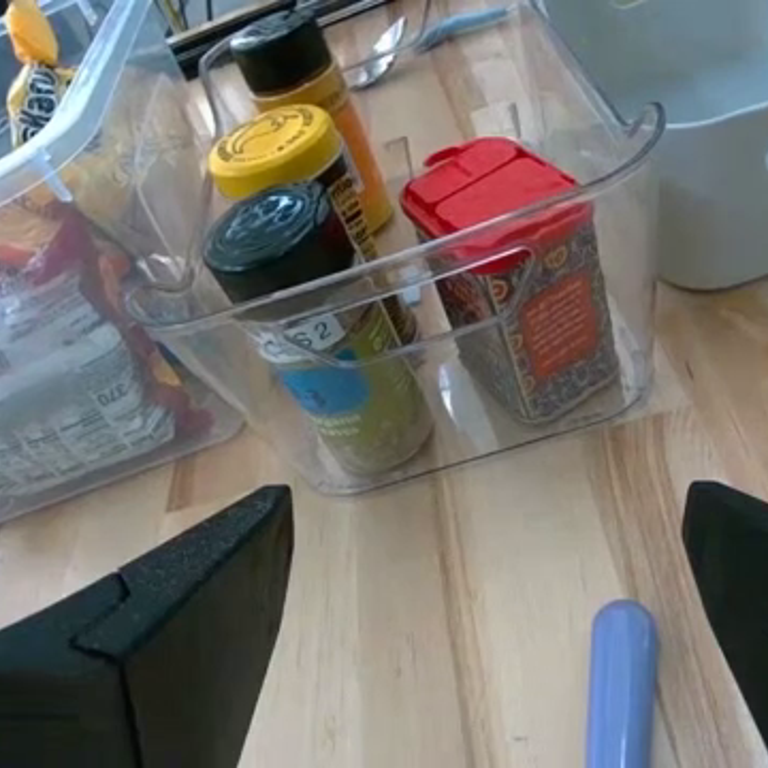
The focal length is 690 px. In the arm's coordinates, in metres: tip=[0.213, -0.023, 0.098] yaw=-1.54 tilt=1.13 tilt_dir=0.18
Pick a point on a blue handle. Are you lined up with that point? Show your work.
Blue handle: pixel (621, 681)
Going straight down, the gripper lands at: (591, 736)
Error right in the picture ≈ 0.011 m
Error up in the picture ≈ 0.013 m
Picture right, in the arm's axes = (cos(yaw), sin(yaw)) = (cos(-1.54), sin(-1.54)) = (0.031, -1.000)
Picture up, in the arm's axes = (-sin(yaw), cos(yaw)) = (1.000, 0.031)
Move = error right × picture right + error up × picture up = 0.011 × (0.031, -1.000) + 0.013 × (1.000, 0.031) = (0.013, -0.011) m
Goal = tip + move = (0.213, -0.023) + (0.013, -0.011) = (0.226, -0.034) m
Length of the move = √(0.013² + (-0.011)²) = 0.017 m
Lined up (within 0.02 m)? 0.017 < 0.02, so yes
